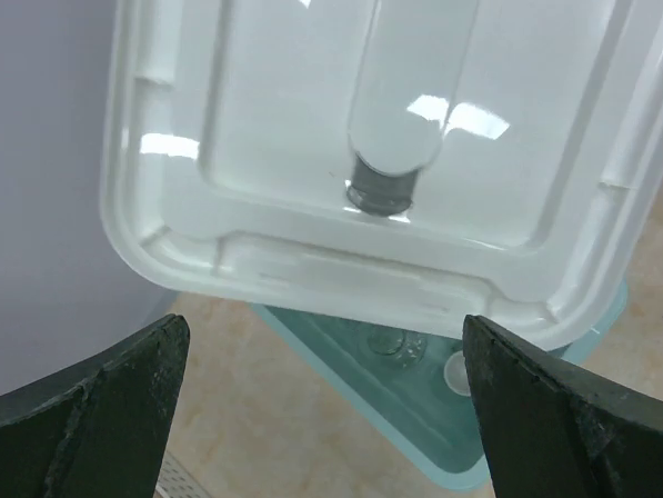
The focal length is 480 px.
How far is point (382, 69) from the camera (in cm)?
19.5
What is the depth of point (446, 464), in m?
0.365
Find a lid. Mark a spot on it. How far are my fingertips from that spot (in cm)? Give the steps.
Where the fingertips would meet: pixel (323, 329), depth ~ 14.9 cm
Lid: pixel (385, 161), depth ~ 20.2 cm
Forward = object depth - fingertip depth = 20.2 - 14.9 = 5.3 cm
Right of the fingertips ~ 2.6 cm
Down from the fingertips ~ -6.3 cm
Straight-line distance = sqrt(forward**2 + right**2 + down**2) = sqrt(5.3**2 + 2.6**2 + (-6.3)**2) = 8.6 cm
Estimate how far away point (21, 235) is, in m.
0.519
